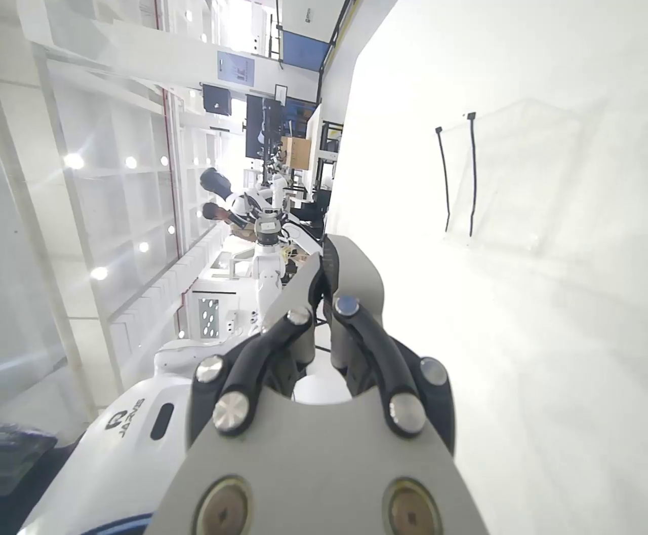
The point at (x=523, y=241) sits 0.5 feet from the camera.
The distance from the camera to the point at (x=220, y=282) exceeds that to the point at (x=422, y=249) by 18.0 feet.
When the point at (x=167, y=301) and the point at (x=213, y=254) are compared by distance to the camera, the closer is the point at (x=167, y=301).
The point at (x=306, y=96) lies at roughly 14.7 feet from the camera.
